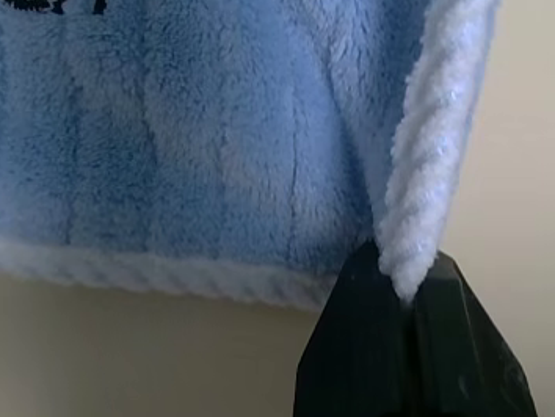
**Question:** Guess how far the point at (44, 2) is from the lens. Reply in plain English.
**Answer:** The point at (44, 2) sits 11 cm from the camera.

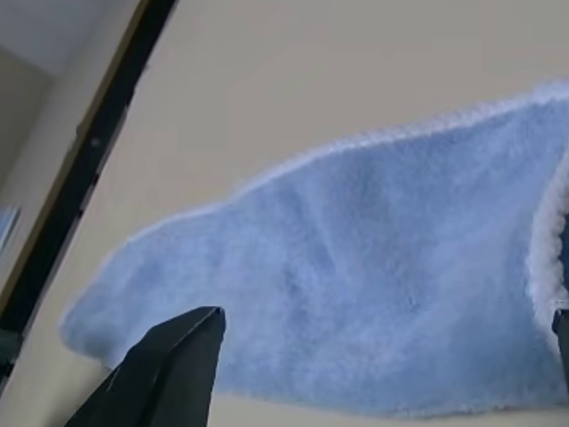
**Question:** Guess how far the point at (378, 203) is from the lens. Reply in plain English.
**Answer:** The point at (378, 203) sits 24 cm from the camera.

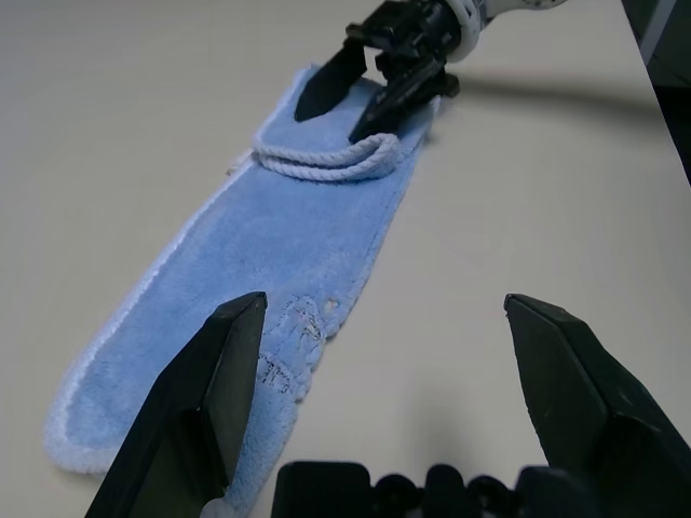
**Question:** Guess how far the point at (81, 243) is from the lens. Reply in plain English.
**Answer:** The point at (81, 243) sits 26 cm from the camera.

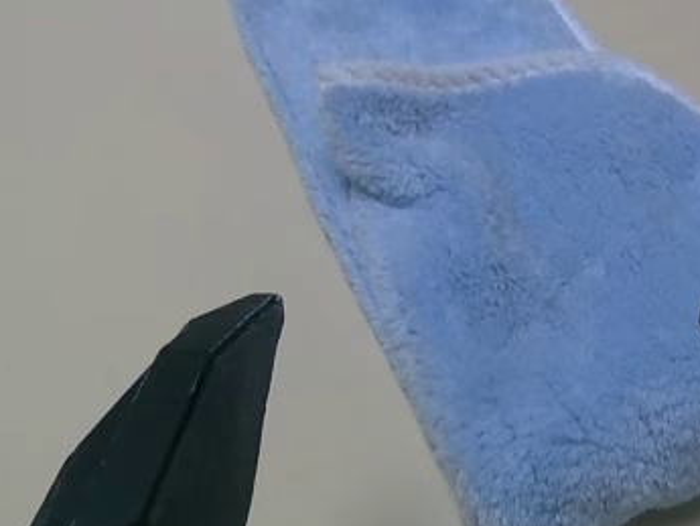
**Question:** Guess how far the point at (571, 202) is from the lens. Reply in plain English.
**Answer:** The point at (571, 202) sits 22 cm from the camera.

